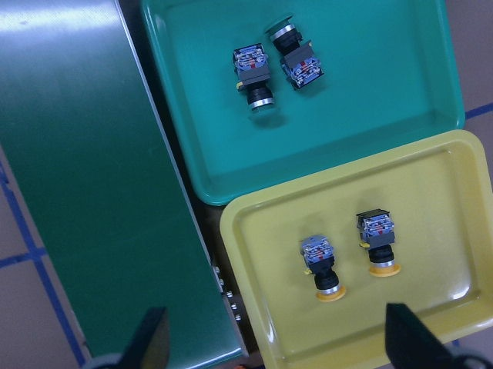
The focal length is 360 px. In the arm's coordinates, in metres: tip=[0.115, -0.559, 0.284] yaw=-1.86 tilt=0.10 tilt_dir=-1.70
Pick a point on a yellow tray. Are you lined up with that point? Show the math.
Yellow tray: at (432, 181)
Spot straight below the gripper: (237, 217)
Offset right in the picture ≈ 0.254 m
Offset up in the picture ≈ 0.036 m
Picture right, in the arm's axes = (cos(yaw), sin(yaw)) = (cos(-1.86), sin(-1.86)) = (-0.285, -0.958)
Picture up, in the arm's axes = (-sin(yaw), cos(yaw)) = (0.958, -0.285)
Move = offset right × picture right + offset up × picture up = 0.254 × (-0.285, -0.958) + 0.036 × (0.958, -0.285) = (-0.038, -0.254) m
New position = tip + move = (0.115, -0.559) + (-0.038, -0.254) = (0.077, -0.813) m
Length of the move = √((-0.038)² + (-0.254)²) = 0.257 m
Lined up (within 0.02 m)? 0.257 ≥ 0.02, so no
